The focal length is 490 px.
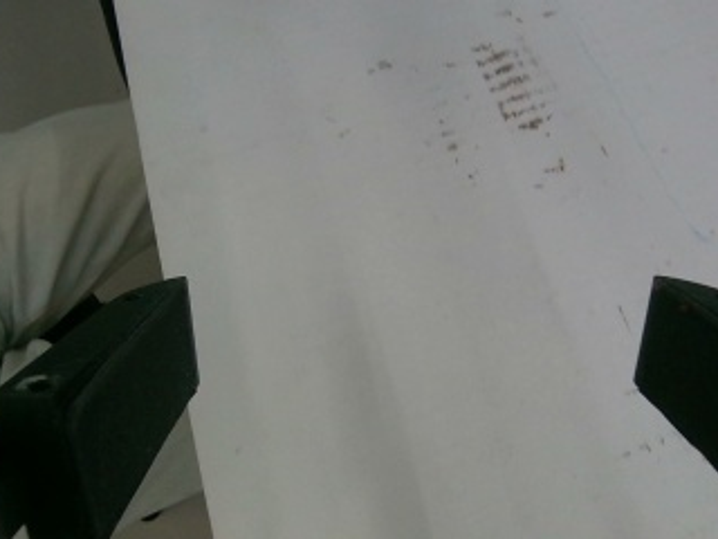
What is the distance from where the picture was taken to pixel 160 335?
0.082 m

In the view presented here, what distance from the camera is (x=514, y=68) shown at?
32.2 centimetres

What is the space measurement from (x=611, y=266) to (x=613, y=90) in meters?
0.125

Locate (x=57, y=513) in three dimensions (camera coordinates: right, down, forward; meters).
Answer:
(-0.039, 0.031, 0.063)

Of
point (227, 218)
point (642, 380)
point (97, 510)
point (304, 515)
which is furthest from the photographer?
point (227, 218)

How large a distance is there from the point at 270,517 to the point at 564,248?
21.4cm

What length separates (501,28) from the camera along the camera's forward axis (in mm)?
333

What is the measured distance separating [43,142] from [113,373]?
1.542 feet

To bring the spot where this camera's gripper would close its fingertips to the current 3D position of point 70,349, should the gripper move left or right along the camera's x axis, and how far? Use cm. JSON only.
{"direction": "left", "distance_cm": 5.3}

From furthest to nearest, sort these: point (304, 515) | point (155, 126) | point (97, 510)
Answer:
1. point (155, 126)
2. point (304, 515)
3. point (97, 510)

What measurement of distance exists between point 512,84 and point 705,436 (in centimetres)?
28.5

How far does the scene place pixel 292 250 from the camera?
280mm

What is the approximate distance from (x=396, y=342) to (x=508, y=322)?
0.206ft

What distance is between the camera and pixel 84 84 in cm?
112.2

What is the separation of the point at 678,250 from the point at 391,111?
192 mm

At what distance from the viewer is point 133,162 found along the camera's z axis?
0.456 meters

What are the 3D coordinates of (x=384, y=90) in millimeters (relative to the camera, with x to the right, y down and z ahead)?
(17, -116, 315)

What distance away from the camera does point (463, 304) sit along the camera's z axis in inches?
10.62

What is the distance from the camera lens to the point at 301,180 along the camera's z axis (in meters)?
0.294

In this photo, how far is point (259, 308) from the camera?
26.9cm

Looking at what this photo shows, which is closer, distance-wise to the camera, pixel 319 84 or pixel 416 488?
pixel 416 488

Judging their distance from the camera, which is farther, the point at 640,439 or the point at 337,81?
the point at 337,81

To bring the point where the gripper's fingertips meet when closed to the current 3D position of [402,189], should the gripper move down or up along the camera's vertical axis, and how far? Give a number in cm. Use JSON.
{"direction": "up", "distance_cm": 5.4}

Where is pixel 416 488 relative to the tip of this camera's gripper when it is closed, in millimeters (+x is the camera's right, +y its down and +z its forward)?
(17, 101, 127)

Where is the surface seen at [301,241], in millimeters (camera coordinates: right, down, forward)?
(-33, -16, 282)

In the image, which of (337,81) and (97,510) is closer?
(97,510)

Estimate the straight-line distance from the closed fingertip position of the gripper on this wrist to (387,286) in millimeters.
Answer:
161
